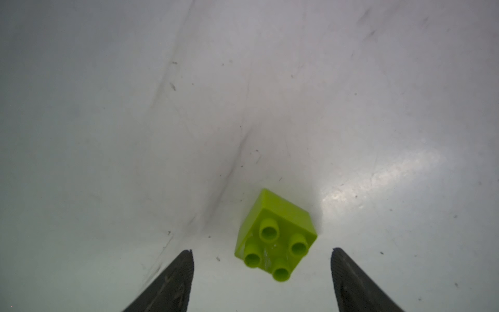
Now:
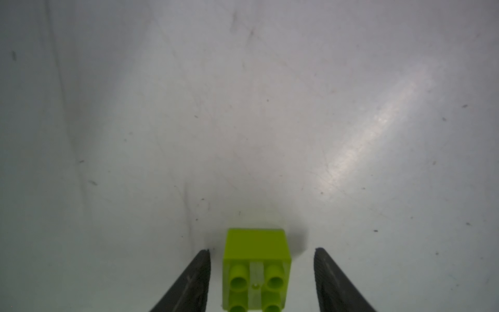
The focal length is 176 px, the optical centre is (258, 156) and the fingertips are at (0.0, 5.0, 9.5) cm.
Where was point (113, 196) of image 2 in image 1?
[183, 107]
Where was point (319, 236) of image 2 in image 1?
[335, 234]
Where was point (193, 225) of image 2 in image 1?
[235, 169]
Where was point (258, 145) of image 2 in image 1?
[327, 127]
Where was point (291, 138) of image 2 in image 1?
[357, 136]
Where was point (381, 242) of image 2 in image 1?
[381, 265]
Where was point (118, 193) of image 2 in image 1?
[189, 107]
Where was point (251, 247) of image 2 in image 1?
[285, 211]
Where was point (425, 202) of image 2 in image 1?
[433, 248]
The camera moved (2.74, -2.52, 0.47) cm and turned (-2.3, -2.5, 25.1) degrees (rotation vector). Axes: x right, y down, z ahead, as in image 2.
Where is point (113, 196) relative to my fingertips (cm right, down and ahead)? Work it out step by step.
In image 1: (183, 107)
Lens distortion: small
Corrected for the turn = (183, 107) rotated by (2.3, 2.5, -25.1) degrees = (176, 135)
Shift in x = 176 - 113 = 63 px
Pixels from centre = 176 - 258 = -82 px
Depth = (focal length * move right - pixels from centre * move ahead) / shift = (176 * 2.74 - (-82) * 0.47) / 63 = (482.24 - (-38.54)) / 63 = 520.78 / 63 = 8.3 cm
Right of the camera: about -6.8 cm
Down from the camera: about 1.7 cm
Offset = (right, down, depth) - fingertips = (-6.8, 1.7, 8.3) - (0.0, 5.0, 9.5) = (-6.8, -3.3, -1.2) cm
Would closing now pinch that exact spot? no
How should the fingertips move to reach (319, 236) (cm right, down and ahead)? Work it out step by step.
In image 1: (335, 234)
Lens distortion: small
Corrected for the turn = (335, 234) rotated by (2.3, 2.5, -25.1) degrees = (368, 186)
Shift in y = 186 - 236 = -50 px
Pixels from centre = 186 - 156 = 30 px
Depth = (focal length * move down - pixels from centre * move ahead) / shift = (176 * (-2.52) - 30 * 0.47) / (-50) = (-443.52 - 14.1) / (-50) = -457.62 / (-50) = 9.2 cm
Right of the camera: about 3.2 cm
Down from the camera: about 3.9 cm
Offset = (right, down, depth) - fingertips = (3.2, 3.9, 9.2) - (0.0, 5.0, 9.5) = (3.2, -1.1, -0.3) cm
Would closing now pinch that exact spot? maybe
